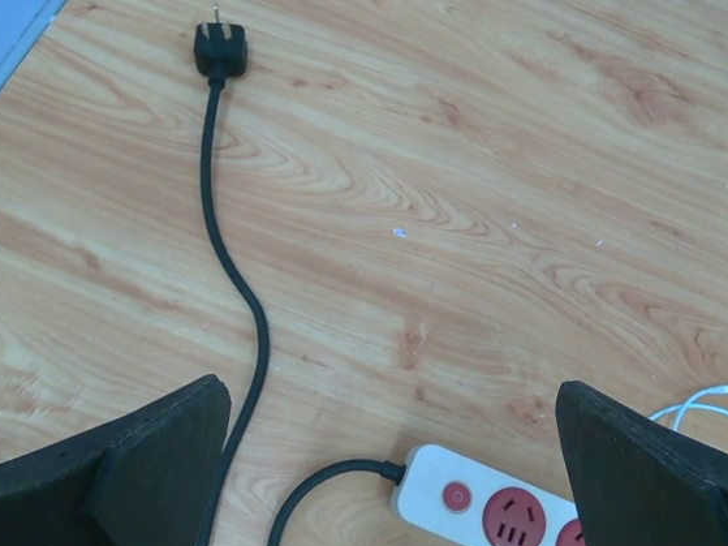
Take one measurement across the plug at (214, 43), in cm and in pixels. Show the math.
Real span ≈ 3.5 cm
Edge pixels: (194, 43), (246, 43)
Span in the image = 246 - 194 = 52 px
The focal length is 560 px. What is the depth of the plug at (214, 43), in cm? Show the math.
Depth = focal length · real span / span in the image = 560 · 3.5 / 52 = 37.7 cm
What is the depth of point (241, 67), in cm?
39.6
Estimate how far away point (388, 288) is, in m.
0.376
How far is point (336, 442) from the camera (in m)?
0.343
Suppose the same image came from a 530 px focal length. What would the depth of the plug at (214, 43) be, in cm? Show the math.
Depth = focal length · real span / span in the image = 530 · 3.5 / 52 = 35.7 cm
